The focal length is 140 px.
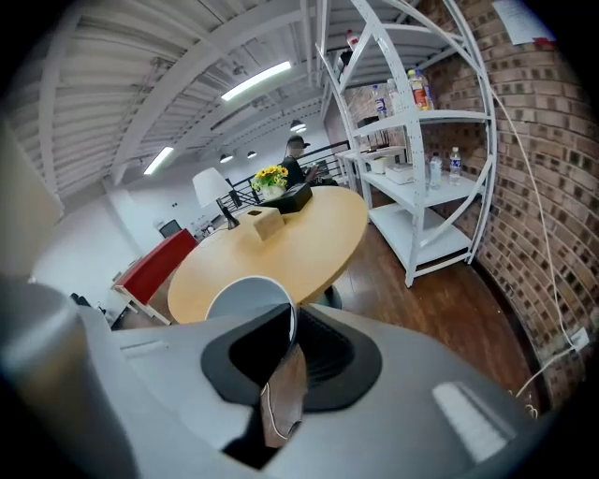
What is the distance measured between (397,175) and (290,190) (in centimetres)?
70.3

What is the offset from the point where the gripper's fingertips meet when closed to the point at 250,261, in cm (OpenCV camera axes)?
(-14.3, 2.5, 32.5)

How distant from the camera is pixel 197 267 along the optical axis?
0.54m

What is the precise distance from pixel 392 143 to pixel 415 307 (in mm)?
1797

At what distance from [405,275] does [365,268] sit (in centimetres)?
31.8

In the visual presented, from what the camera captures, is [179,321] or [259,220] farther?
[259,220]

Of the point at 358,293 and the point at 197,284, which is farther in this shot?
the point at 358,293

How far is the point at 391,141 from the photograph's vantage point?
137.0 centimetres

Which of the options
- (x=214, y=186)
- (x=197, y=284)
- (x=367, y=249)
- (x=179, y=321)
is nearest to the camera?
(x=179, y=321)

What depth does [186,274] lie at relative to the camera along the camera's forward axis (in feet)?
1.71

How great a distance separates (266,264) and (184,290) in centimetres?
35.0

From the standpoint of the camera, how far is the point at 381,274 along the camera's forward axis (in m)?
0.97

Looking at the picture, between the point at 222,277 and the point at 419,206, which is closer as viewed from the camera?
the point at 222,277

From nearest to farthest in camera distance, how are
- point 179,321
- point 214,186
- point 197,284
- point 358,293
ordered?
point 179,321
point 197,284
point 214,186
point 358,293

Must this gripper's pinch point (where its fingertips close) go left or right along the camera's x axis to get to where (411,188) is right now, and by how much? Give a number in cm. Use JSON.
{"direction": "right", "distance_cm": 66.7}

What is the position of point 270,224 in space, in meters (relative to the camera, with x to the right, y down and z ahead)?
(-0.100, -0.044, 0.521)

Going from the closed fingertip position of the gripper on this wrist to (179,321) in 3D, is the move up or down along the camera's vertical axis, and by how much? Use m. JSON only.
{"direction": "down", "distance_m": 0.190}

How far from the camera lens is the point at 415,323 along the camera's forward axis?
1.942 feet

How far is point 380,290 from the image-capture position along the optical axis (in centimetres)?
86.8

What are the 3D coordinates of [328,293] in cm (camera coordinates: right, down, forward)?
(23.5, 42.5, 100.5)

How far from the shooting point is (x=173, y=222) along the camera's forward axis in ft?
8.76

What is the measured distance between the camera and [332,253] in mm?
324

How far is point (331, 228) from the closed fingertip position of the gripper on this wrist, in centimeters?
33.3

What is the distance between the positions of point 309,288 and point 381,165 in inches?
46.06

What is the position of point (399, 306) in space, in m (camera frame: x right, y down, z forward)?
(0.634, 0.436, 0.720)

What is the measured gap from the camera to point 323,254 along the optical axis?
333 mm

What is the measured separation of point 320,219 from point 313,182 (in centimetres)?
140.6
